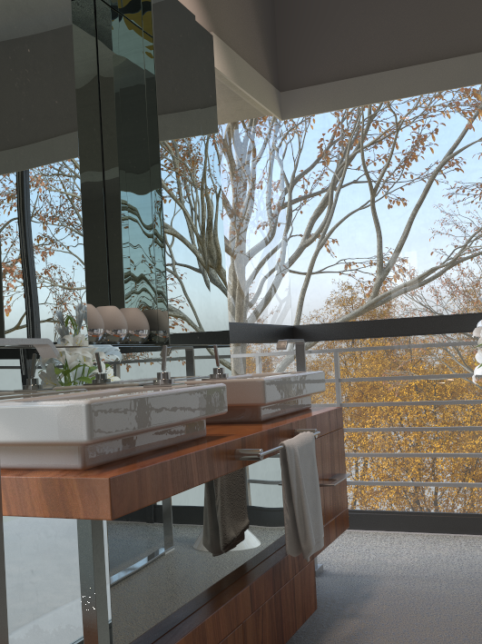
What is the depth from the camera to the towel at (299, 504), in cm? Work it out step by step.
Edge pixels: (298, 433), (308, 561)
True size parallel to the image plane ≈ 38.4 cm
Apparent size = sqrt((308 - 298)^2 + (561 - 433)^2) = 128 px
Focal length ≈ 800 px
Depth = focal length * true size / apparent size = 800 * 38.4 / 128 = 240.0 cm
